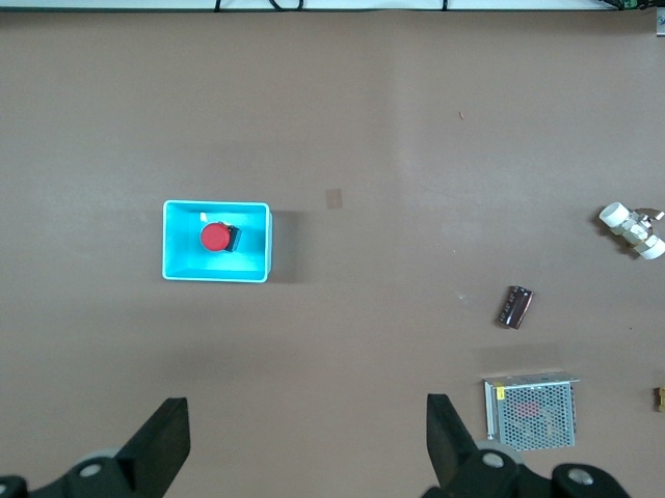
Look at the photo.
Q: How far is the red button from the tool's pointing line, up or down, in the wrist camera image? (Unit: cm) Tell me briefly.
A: A correction of 5.3 cm up.
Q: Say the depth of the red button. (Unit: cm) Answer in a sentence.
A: The camera is 53.4 cm from the red button.
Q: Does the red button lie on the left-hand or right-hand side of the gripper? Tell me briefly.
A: Left, as far as I can tell.
